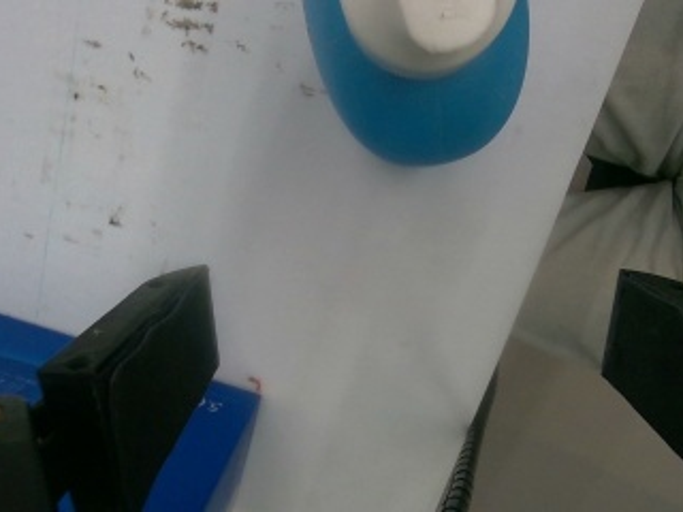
Roughly how far is point (x=201, y=82) from point (x=543, y=348) in the actual scene?
Approximately 0.388 meters.
Where in the image do you see the bottle, and how far from the camera (in m)?
(x=423, y=97), 0.097 meters
How far into the scene is point (x=11, y=186), counting from the camera?
About 0.296 meters.
